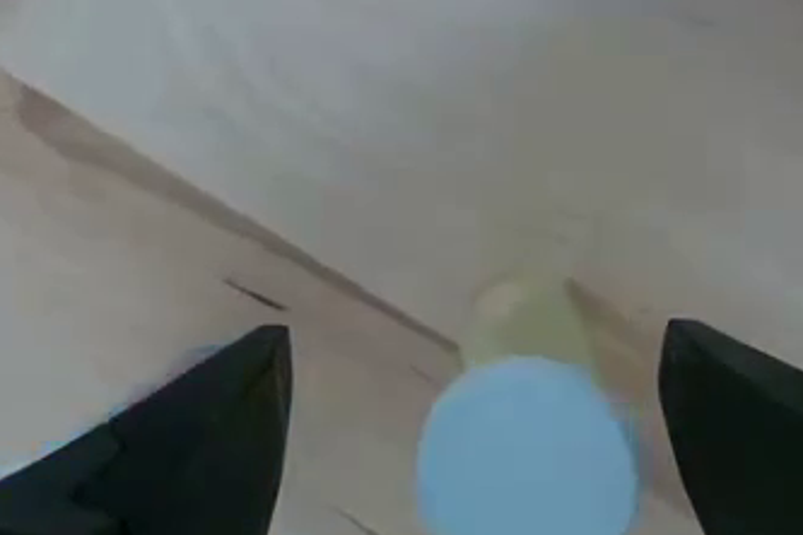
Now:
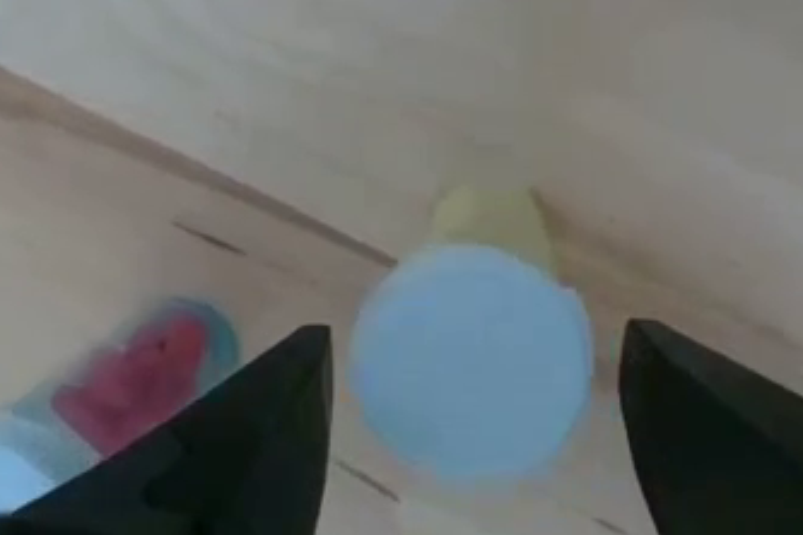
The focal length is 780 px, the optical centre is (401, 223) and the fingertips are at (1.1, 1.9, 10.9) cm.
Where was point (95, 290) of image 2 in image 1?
[137, 337]
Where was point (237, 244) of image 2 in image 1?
[282, 302]
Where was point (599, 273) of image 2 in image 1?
[628, 362]
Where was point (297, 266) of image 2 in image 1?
[341, 331]
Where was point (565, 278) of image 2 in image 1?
[603, 374]
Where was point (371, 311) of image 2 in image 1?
[441, 404]
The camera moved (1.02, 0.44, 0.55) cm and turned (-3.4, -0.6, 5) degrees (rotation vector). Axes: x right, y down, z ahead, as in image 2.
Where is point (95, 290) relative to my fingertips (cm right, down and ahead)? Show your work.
Same point in image 1: (137, 337)
Lens distortion: small
Corrected for the turn = (137, 337) rotated by (3.4, 0.6, -5) degrees = (157, 312)
Disparity in x = 157 - 95 = 62 px
Pixels from centre = 157 - 401 = -244 px
Depth = (focal length * move right - pixels from centre * move ahead) / disparity = (780 * 1.02 - (-244) * 0.55) / 62 = (795.6 - (-134.2)) / 62 = 929.8 / 62 = 15.0 cm
Right of the camera = (x - centre x) * depth / focal length = (95 - 401) * 15.0 / 780 = -5.9 cm
Down from the camera = (y - centre y) * depth / focal length = (290 - 223) * 15.0 / 780 = 1.3 cm
From the fingertips = (right, down, depth) - fingertips = (-5.9, 1.3, 15.0) - (1.1, 1.9, 10.9) = (-7.0, -0.6, 4.1) cm
Between the fingers? no
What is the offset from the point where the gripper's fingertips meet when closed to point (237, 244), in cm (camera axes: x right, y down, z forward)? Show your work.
Same point in image 1: (282, 302)
Lens distortion: small
Corrected for the turn = (282, 302) rotated by (3.4, 0.6, -5) degrees = (296, 265)
Disparity in x = 296 - 237 = 59 px
Pixels from centre = 296 - 401 = -105 px
Depth = (focal length * move right - pixels from centre * move ahead) / disparity = (780 * 1.02 - (-105) * 0.55) / 59 = (795.6 - (-57.75)) / 59 = 853.35 / 59 = 14.5 cm
Right of the camera = (x - centre x) * depth / focal length = (237 - 401) * 14.5 / 780 = -3.0 cm
Down from the camera = (y - centre y) * depth / focal length = (244 - 223) * 14.5 / 780 = 0.4 cm
From the fingertips = (right, down, depth) - fingertips = (-3.0, 0.4, 14.5) - (1.1, 1.9, 10.9) = (-4.1, -1.5, 3.6) cm
Between the fingers? no
